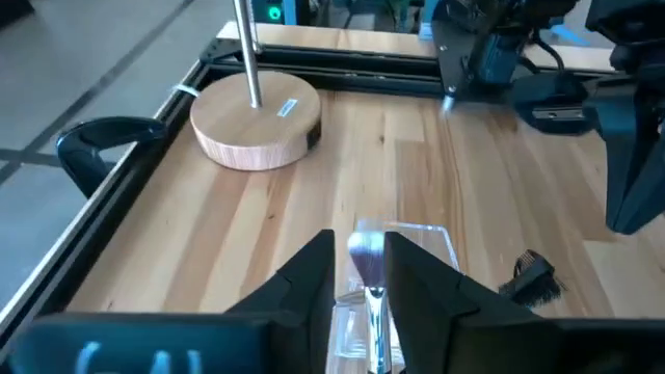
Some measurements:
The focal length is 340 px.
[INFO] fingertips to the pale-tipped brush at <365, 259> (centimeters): 2.1
